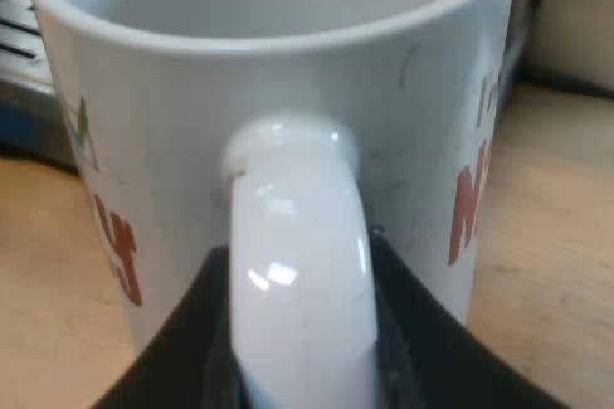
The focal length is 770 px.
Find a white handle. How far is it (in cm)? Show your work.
Location: (302, 282)
Endpoints: (230, 265), (369, 260)
Span in the image = sqrt((369 - 230)^2 + (265 - 260)^2) = 139 px
True span: about 1.6 cm
Distance = focal length * true span / span in the image = 770 * 1.6 / 139 = 8.9 cm
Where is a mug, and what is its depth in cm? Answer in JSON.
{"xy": [274, 25], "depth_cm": 17.7}
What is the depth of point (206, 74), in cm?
10.1
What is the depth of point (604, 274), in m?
0.36
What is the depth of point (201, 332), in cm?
8.2
